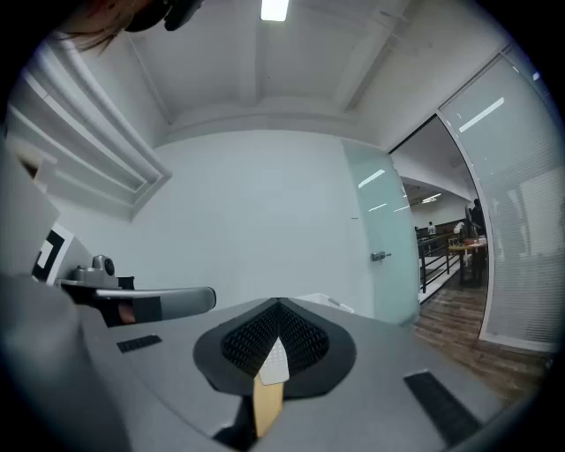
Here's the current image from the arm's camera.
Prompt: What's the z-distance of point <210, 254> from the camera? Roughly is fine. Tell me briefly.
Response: From the lens, point <210, 254> is about 101 cm away.

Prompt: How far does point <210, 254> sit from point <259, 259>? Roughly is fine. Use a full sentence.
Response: The real-world distance between point <259, 259> and point <210, 254> is approximately 41 cm.

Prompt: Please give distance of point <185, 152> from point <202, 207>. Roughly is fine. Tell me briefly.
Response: The Euclidean distance from point <185, 152> to point <202, 207> measures 71 cm.

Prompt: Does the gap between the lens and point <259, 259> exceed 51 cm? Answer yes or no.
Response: Yes.

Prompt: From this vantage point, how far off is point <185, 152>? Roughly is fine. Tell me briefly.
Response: The distance from the camera to point <185, 152> is 112 cm.

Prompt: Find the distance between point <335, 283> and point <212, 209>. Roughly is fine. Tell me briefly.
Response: Straight-line distance, point <335, 283> to point <212, 209>: 127 cm.

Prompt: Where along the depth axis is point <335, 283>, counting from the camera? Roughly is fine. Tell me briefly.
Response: The camera depth at point <335, 283> is 111 cm.

